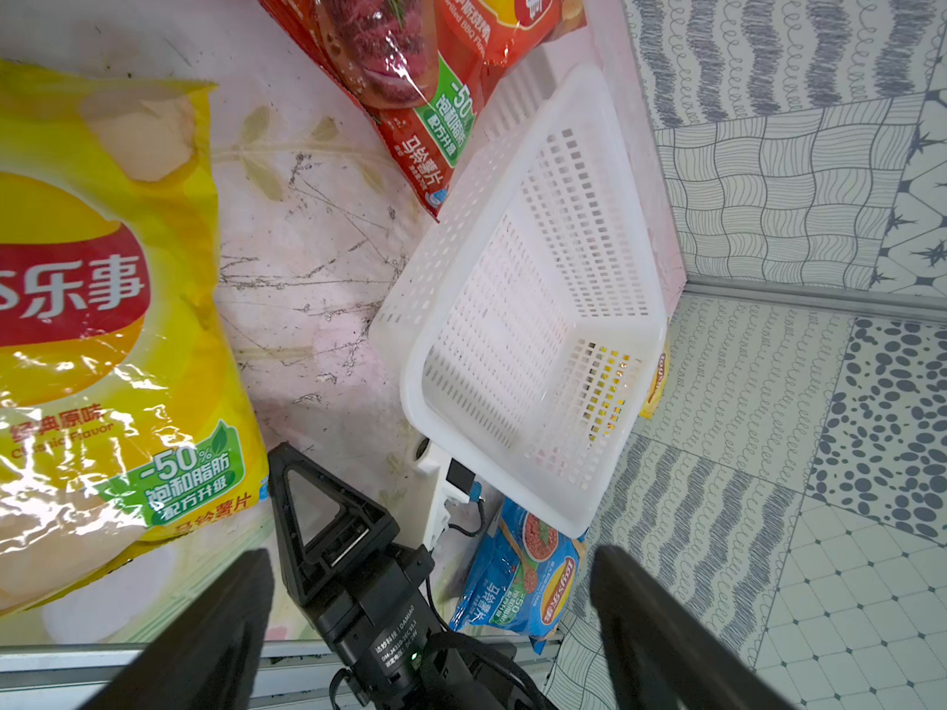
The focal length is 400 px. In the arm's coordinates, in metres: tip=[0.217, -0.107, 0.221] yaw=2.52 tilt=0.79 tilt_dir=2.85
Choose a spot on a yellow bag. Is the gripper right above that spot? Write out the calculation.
Yellow bag: at (66, 437)
Spot straight below the gripper: (231, 404)
Offset right in the picture ≈ -0.060 m
Offset up in the picture ≈ 0.004 m
Picture right, in the arm's axes = (cos(yaw), sin(yaw)) = (cos(2.52), sin(2.52)) = (-0.813, 0.582)
Picture up, in the arm's axes = (-sin(yaw), cos(yaw)) = (-0.582, -0.813)
Move = offset right × picture right + offset up × picture up = -0.060 × (-0.813, 0.582) + 0.004 × (-0.582, -0.813) = (0.046, -0.038) m
Goal = tip + move = (0.217, -0.107) + (0.046, -0.038) = (0.263, -0.145) m
Distance to move = √(0.046² + (-0.038)²) = 0.060 m
Lined up (within 0.02 m)? 0.060 ≥ 0.02, so no
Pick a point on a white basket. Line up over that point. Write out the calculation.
White basket: at (519, 323)
Spot straight below the gripper: (231, 404)
Offset right in the picture ≈ 0.321 m
Offset up in the picture ≈ -0.011 m (measured in the arm's xy plane; from this camera angle, the point appears above the landing spot)
Picture right, in the arm's axes = (cos(yaw), sin(yaw)) = (cos(2.52), sin(2.52)) = (-0.813, 0.582)
Picture up, in the arm's axes = (-sin(yaw), cos(yaw)) = (-0.582, -0.813)
Move = offset right × picture right + offset up × picture up = 0.321 × (-0.813, 0.582) + (-0.011) × (-0.582, -0.813) = (-0.255, 0.196) m
Goal = tip + move = (0.217, -0.107) + (-0.255, 0.196) = (-0.038, 0.089) m
Distance to move = √((-0.255)² + 0.196²) = 0.322 m
Lined up to begin with (within 0.02 m)? 0.322 ≥ 0.02, so no
